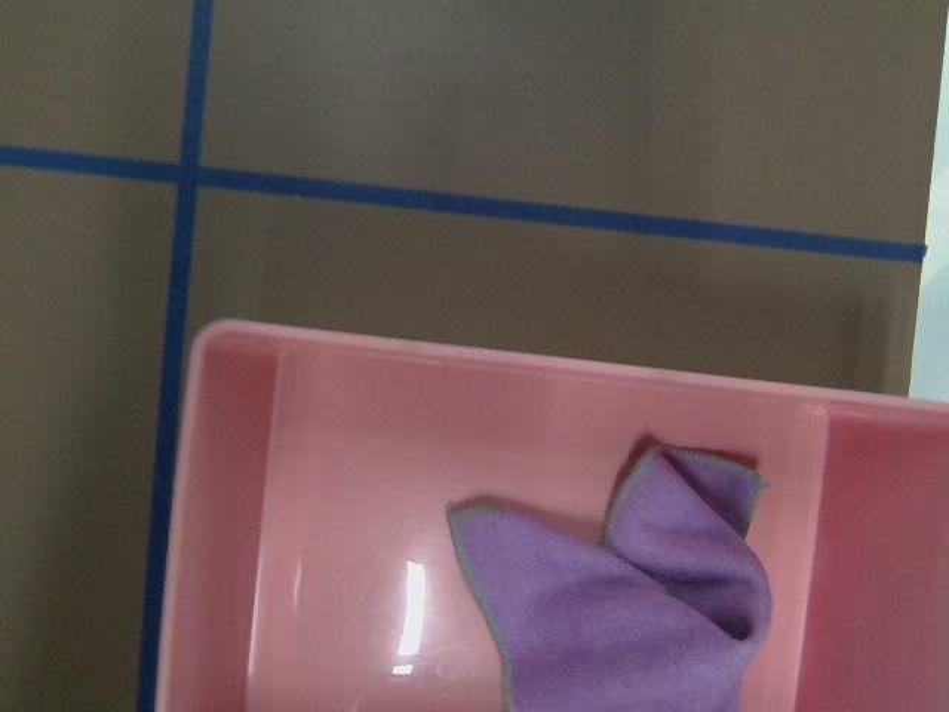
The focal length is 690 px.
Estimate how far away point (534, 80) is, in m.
0.37
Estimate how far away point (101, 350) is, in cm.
36.0
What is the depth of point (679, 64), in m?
0.37
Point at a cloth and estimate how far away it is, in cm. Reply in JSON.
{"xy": [644, 622], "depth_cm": 33.5}
